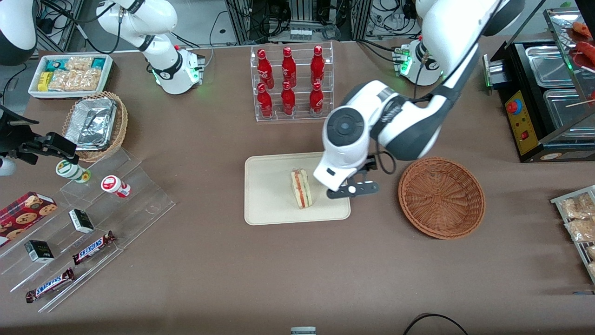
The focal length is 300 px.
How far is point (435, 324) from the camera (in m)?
0.931
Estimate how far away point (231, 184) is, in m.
1.144
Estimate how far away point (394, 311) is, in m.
0.955
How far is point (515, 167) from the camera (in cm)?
111.4
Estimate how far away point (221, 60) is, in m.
1.370
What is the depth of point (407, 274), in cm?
99.6
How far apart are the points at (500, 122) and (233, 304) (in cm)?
119.6
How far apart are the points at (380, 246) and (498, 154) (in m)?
0.581
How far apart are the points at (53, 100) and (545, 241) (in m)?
1.986
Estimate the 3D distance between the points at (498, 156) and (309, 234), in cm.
76.8
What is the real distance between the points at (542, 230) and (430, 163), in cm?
42.5
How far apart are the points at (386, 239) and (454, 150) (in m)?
0.441
